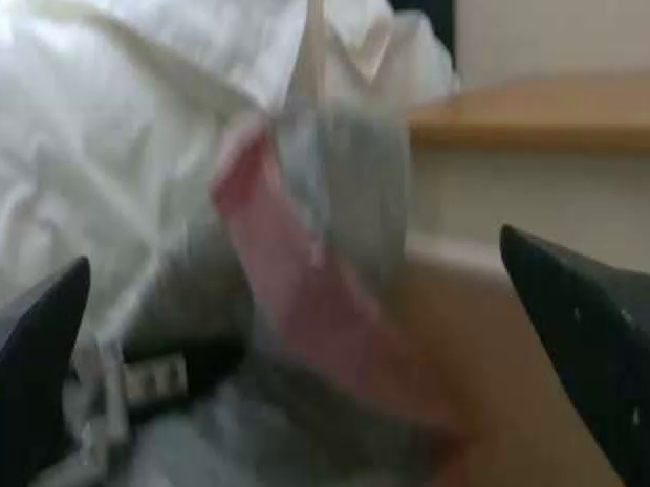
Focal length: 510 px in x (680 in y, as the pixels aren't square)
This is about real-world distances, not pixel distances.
Q1. What distance is there between the point at (616, 256) and the point at (628, 101)?
A1. 13 centimetres

Q2. Which one is closer up, the point at (420, 202) or the point at (240, 115)?
A2. the point at (240, 115)

Q3. What depth does the camera see the point at (216, 142) at?
A3. 45 centimetres

Q4. Say the depth of the point at (616, 256).
A4. 41 centimetres

